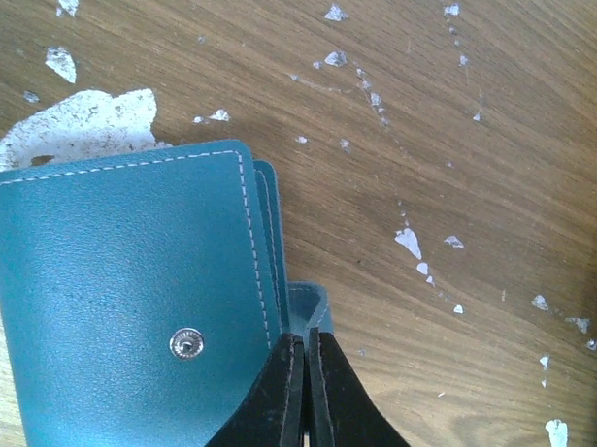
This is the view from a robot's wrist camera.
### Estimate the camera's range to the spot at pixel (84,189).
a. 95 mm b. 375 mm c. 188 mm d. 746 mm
a.

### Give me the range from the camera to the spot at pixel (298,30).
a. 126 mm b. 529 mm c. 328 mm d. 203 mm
a.

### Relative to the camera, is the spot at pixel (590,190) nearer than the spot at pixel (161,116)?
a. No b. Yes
a.

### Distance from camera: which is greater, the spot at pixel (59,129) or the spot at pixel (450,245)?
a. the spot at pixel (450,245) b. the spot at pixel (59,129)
a.

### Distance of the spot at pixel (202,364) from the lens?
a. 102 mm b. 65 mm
a.

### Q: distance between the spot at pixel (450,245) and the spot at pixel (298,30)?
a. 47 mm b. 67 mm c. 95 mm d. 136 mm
c.

